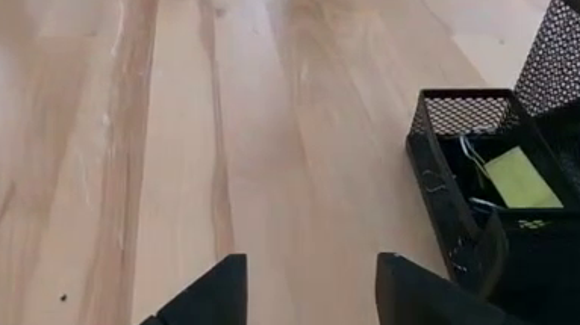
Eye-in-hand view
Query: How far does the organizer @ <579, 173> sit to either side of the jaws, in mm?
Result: For the organizer @ <579, 173>: 136 mm to the right.
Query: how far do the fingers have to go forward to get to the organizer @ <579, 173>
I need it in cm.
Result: That'd be 11.7 cm.
